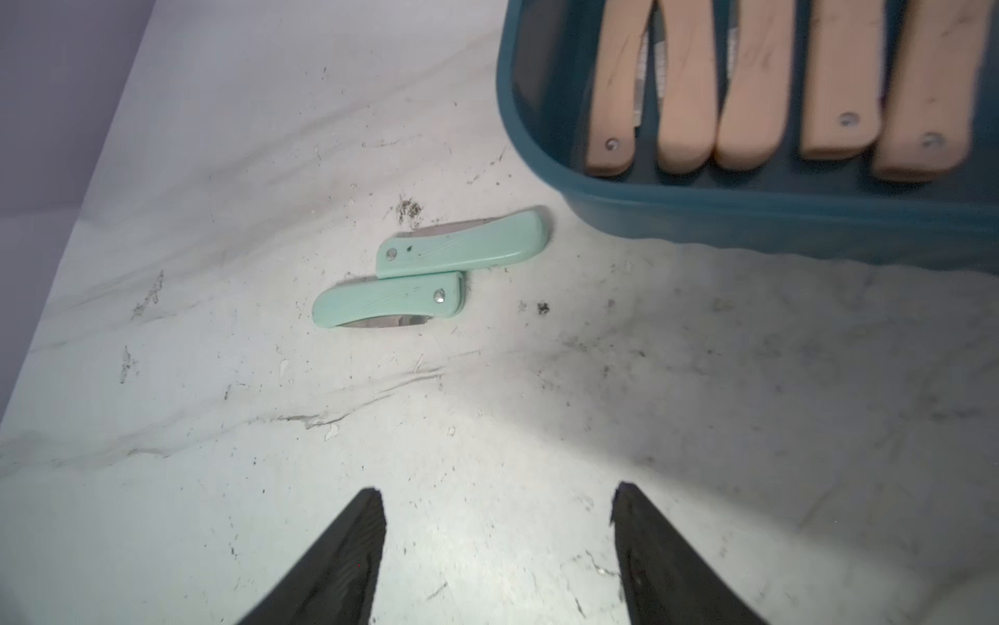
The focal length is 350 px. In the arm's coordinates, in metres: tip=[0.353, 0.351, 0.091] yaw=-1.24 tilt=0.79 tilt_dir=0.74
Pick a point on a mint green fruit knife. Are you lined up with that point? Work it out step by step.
Mint green fruit knife: pixel (418, 291)
Spot straight below the gripper: (549, 467)
Offset right in the image: about -0.064 m
Offset up in the image: about 0.077 m
Image right, in the arm's axes = (cos(yaw), sin(yaw)) = (cos(-1.24), sin(-1.24)) = (0.325, -0.946)
Image up, in the arm's axes = (-sin(yaw), cos(yaw)) = (0.946, 0.325)
Move = offset right * image right + offset up * image up = -0.064 * (0.325, -0.946) + 0.077 * (0.946, 0.325) = (0.052, 0.086) m
Goal = tip + move = (0.353, 0.351) + (0.052, 0.086) = (0.405, 0.437) m
Distance to move = sqrt(0.052^2 + 0.086^2) = 0.100 m
Lined up (within 0.02 m)? 0.100 >= 0.02, so no
